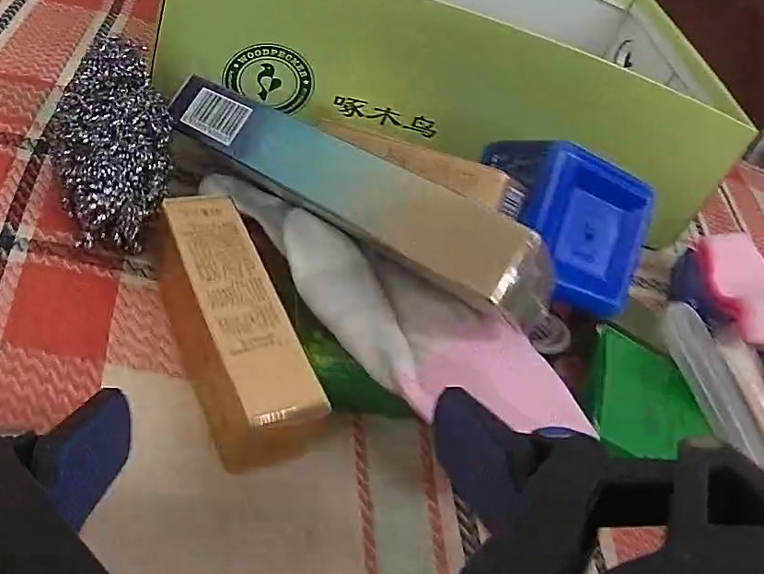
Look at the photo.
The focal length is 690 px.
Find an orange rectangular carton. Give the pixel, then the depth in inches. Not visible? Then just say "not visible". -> column 240, row 329, 7.3 inches
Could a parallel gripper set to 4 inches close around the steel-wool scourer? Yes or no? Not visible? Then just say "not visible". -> Yes
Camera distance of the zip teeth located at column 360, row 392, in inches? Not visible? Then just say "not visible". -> not visible
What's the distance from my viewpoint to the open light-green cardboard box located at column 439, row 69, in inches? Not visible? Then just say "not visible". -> ~10.2 inches
